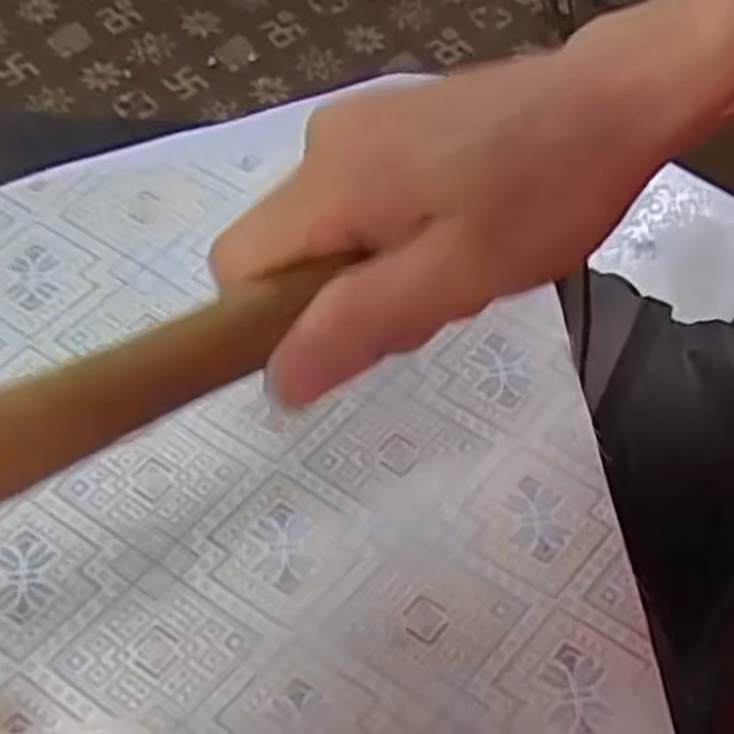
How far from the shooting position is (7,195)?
0.448 metres

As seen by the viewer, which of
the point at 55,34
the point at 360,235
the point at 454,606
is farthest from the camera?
the point at 55,34

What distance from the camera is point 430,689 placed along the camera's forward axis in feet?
1.023

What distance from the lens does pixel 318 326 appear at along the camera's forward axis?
0.776ft

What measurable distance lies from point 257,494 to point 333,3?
31.2 centimetres

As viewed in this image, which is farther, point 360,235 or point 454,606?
point 454,606

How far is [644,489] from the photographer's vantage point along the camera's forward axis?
49.2cm

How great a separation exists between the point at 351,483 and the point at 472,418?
0.197ft

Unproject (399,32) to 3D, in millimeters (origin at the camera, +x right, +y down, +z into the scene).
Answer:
(21, -183, 525)

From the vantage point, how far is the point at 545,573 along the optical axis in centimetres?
33.5

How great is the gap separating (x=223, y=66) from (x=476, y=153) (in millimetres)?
319

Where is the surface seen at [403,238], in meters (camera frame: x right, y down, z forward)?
(0.010, -0.032, 0.237)

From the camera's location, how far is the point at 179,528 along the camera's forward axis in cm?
35.4

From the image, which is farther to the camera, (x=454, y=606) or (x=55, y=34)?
(x=55, y=34)

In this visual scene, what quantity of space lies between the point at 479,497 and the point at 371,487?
0.045m

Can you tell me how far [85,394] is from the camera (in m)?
0.214

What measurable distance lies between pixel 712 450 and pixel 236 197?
29.5 cm

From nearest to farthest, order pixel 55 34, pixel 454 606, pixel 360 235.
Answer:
pixel 360 235 → pixel 454 606 → pixel 55 34

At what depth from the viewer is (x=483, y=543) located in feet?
1.132

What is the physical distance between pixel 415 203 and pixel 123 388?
86 millimetres

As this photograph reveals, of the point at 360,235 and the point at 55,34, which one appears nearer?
the point at 360,235

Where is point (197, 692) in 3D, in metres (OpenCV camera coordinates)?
(-0.062, 0.121, 0.316)

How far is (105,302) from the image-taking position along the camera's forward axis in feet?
1.352
